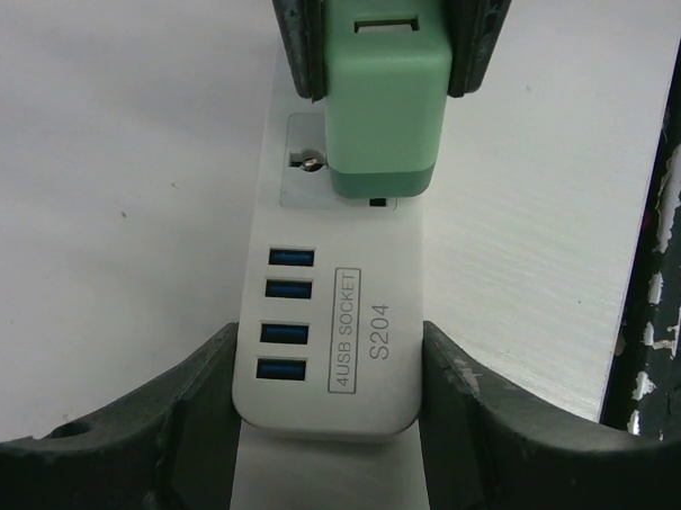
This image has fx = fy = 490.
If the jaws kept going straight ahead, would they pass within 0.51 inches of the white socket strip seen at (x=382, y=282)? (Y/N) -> N
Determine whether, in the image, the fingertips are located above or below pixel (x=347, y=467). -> above
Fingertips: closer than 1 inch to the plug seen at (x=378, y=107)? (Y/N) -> N
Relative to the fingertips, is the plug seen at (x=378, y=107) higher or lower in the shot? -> higher
